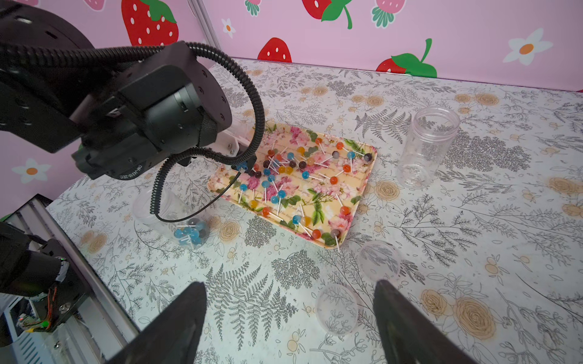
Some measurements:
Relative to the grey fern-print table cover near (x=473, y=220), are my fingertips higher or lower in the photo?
lower
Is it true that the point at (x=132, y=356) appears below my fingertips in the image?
yes
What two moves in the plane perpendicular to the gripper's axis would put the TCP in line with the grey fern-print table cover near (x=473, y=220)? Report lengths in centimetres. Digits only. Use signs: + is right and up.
[27.2, -9.9]
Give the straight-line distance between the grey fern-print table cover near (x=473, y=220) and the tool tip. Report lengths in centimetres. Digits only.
34.3
